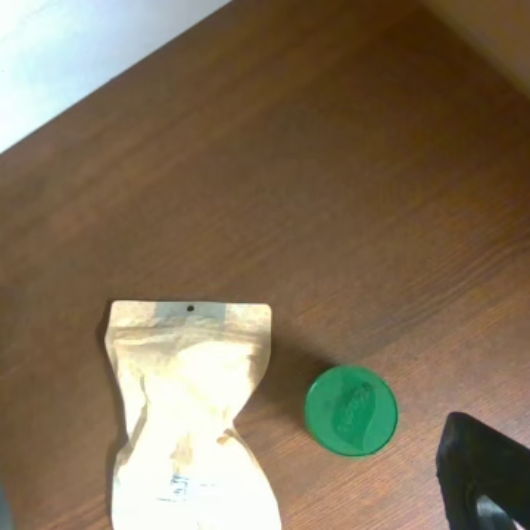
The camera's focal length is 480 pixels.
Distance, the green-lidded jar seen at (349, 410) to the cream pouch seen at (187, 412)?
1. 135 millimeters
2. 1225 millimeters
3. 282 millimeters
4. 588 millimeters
1
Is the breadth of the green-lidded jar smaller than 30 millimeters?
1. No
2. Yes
1
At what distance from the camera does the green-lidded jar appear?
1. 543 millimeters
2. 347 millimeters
2
